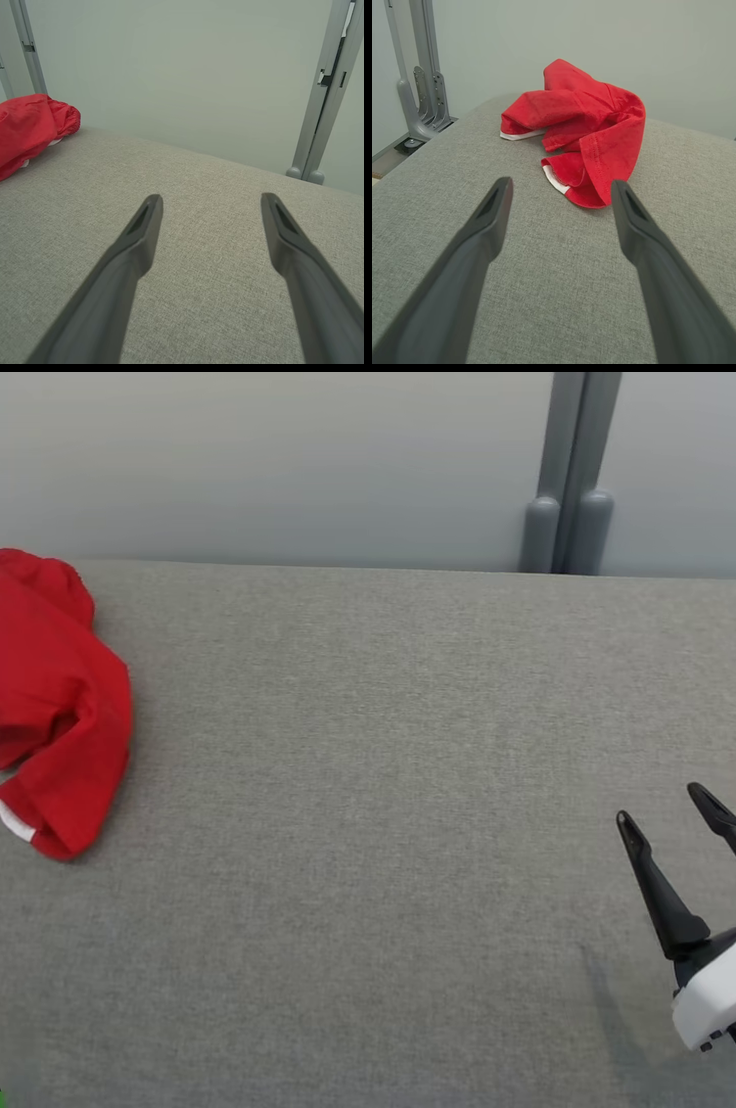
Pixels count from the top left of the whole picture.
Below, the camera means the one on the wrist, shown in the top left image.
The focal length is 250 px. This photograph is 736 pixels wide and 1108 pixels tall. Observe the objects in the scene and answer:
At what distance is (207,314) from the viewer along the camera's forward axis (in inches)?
7.90

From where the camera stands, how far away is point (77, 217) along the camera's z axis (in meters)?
0.303

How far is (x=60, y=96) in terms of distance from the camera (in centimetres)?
93.0

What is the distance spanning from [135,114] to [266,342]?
0.747 meters

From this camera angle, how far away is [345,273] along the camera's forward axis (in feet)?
0.747

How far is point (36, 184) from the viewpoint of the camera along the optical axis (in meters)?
0.364

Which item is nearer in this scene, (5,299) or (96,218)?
(5,299)

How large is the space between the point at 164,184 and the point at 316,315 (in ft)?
0.997

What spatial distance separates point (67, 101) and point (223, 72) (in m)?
0.596

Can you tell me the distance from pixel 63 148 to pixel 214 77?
1.333ft

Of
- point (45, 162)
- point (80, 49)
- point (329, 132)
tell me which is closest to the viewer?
point (45, 162)

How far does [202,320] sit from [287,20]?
594mm

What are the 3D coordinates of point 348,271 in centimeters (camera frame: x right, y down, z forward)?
(16.2, 8.8, 22.9)

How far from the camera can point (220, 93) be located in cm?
65.6

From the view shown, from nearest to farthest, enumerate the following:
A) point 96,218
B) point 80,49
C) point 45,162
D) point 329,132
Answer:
point 96,218 → point 45,162 → point 329,132 → point 80,49

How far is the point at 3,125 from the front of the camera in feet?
1.151

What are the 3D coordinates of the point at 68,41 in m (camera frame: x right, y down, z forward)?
(-0.353, -0.438, 0.792)

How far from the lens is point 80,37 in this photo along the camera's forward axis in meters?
0.762

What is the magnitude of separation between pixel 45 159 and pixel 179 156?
22.1 cm

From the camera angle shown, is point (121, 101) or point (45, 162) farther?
point (121, 101)

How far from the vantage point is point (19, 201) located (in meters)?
0.331

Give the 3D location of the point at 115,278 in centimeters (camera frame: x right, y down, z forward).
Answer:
(-1.9, 2.7, 7.3)

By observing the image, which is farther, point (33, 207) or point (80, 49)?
point (80, 49)
